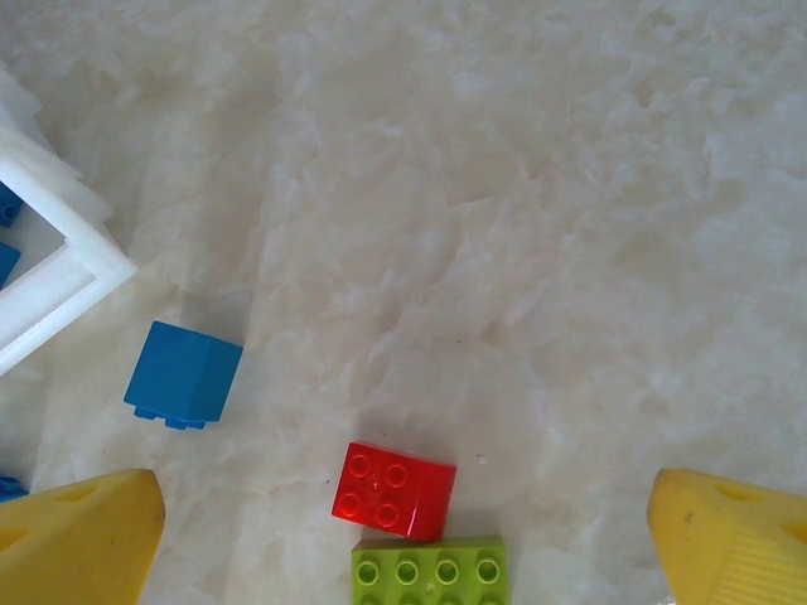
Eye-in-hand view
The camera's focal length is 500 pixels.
If a robot correctly reported which side of the green lego at <449, 572> the blue block at <183, 377> is on, what did it report, left or right?
A. right
B. left
Answer: B
Looking from the camera, where would a wedge on the blue block at <183, 377> stop it from drifting sideways into the green lego at <449, 572>, left or right?
A. left
B. right
Answer: B
If the blue lego at <6, 492> should be pushed toward the small red lego at <394, 492>, do the fingers go on its right or left side in the camera image?
A. right
B. left
Answer: B
